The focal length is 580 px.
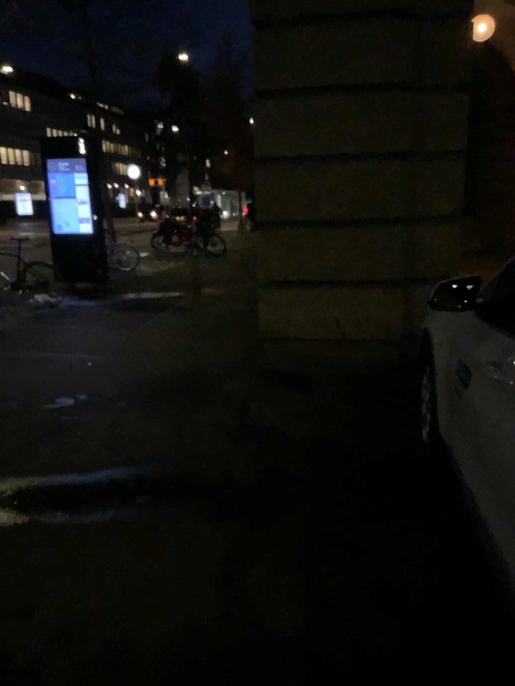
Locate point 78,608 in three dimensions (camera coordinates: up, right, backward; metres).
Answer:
(-0.99, -0.65, -2.09)

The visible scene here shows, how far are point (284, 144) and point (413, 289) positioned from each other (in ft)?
5.25

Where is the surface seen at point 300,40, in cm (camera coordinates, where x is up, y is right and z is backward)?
(228, 34, -443)

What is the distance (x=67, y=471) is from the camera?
316 cm

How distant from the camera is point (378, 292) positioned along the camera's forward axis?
4.86m

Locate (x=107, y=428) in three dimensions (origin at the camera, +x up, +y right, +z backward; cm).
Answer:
(-61, -97, -376)

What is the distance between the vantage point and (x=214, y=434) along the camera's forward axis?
12.2 feet

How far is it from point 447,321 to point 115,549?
5.68ft

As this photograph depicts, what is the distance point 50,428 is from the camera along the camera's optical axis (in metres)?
3.73

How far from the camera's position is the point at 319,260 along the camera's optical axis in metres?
4.86

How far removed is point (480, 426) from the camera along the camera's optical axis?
2.00 m

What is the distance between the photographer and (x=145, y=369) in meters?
4.98

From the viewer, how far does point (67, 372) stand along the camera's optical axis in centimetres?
488

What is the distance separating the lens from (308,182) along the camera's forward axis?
4707 mm
